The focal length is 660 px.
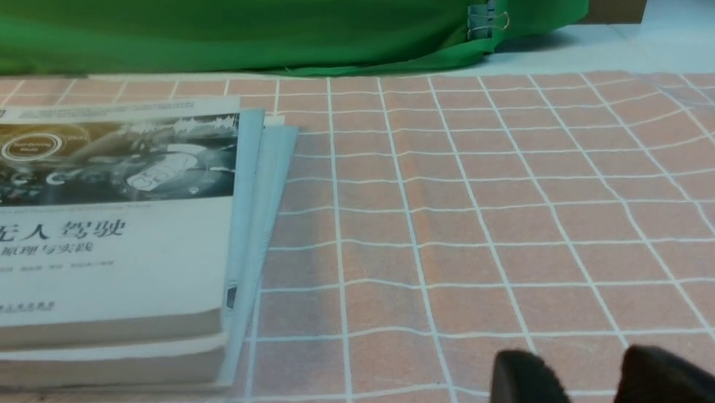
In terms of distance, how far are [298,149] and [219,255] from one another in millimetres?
181

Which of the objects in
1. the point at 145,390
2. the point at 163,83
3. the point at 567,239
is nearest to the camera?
the point at 145,390

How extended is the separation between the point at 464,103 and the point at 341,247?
0.21m

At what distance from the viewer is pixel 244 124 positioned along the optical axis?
1.350 ft

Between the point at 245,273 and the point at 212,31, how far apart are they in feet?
0.98

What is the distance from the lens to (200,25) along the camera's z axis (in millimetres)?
557

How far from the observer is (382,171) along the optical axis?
0.44 m

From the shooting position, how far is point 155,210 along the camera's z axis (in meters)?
0.33

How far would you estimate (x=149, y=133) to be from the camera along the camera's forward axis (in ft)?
1.34

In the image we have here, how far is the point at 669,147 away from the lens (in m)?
0.46

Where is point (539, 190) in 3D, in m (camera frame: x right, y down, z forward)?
(0.115, -0.007, 0.419)

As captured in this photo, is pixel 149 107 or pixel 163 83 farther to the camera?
pixel 163 83

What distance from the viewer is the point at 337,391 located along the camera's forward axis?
282mm

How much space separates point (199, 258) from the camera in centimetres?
29.8

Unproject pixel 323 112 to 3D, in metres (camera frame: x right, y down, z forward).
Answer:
(-0.027, -0.070, 0.521)

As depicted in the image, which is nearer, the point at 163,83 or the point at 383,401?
the point at 383,401

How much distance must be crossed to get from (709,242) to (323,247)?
0.700 feet

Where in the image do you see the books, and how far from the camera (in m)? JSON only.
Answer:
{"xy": [58, 242], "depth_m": 0.313}
